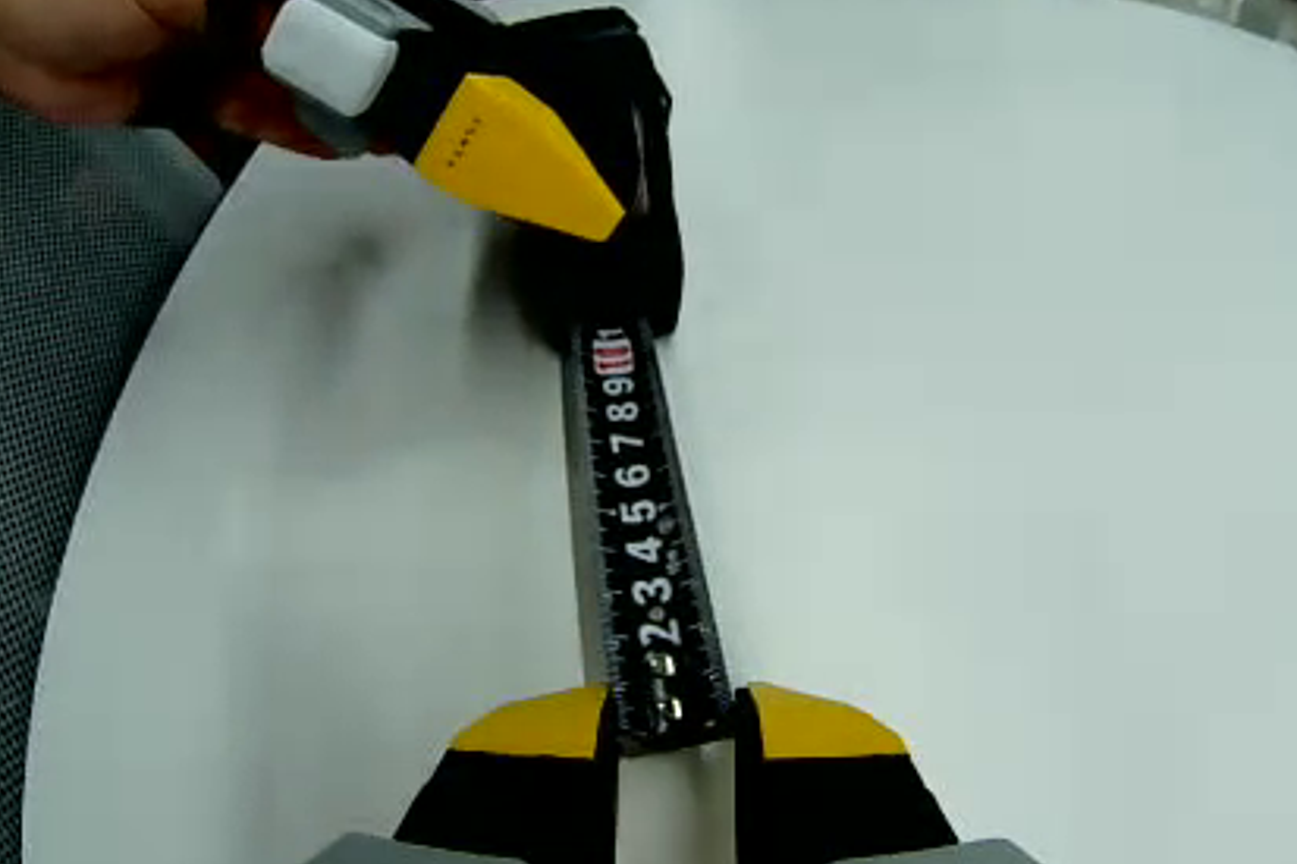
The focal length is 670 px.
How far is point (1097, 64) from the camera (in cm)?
37.2
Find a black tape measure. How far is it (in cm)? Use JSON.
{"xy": [661, 642], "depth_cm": 11.8}
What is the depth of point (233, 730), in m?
0.119
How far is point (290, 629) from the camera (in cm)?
13.8
